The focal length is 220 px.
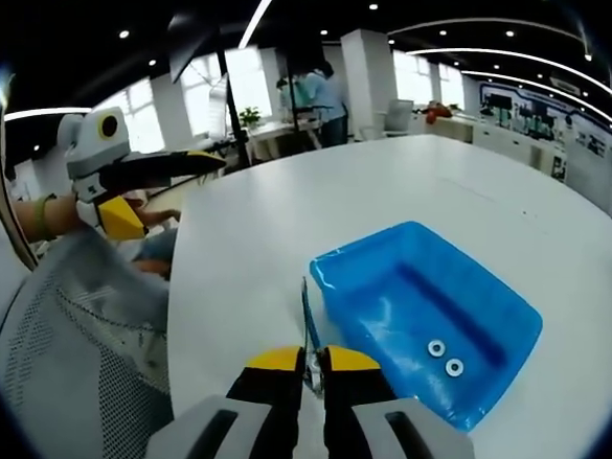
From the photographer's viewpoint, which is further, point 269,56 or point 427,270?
point 269,56

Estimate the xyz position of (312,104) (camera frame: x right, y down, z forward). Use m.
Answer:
(0.046, -1.043, 1.623)

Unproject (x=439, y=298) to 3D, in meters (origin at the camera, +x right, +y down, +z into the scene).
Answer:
(0.128, 0.065, 0.176)

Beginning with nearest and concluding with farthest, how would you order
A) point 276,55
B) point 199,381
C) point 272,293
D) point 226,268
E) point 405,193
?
point 199,381
point 272,293
point 226,268
point 405,193
point 276,55

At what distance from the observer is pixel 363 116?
325.1 cm

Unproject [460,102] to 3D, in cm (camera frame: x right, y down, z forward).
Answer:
(435.1, -367.9, 436.2)

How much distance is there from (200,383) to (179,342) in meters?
0.056

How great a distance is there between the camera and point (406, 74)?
359.5 cm

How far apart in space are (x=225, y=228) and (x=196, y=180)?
3806mm

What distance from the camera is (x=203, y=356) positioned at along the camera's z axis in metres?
0.166

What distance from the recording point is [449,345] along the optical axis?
0.136m

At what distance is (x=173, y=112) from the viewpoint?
2.942 m

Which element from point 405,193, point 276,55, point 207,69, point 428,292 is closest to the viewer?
point 428,292

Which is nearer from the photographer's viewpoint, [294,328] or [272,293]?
[294,328]

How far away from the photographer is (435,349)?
0.137 metres

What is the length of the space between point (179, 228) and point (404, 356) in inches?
17.46

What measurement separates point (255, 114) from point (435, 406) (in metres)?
3.152

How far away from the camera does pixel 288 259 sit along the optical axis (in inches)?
10.67

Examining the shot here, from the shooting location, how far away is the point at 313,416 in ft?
0.377

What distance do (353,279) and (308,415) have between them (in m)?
0.128

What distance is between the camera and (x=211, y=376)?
14.7 centimetres

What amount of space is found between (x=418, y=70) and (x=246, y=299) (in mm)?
5757

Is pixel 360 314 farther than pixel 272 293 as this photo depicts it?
No
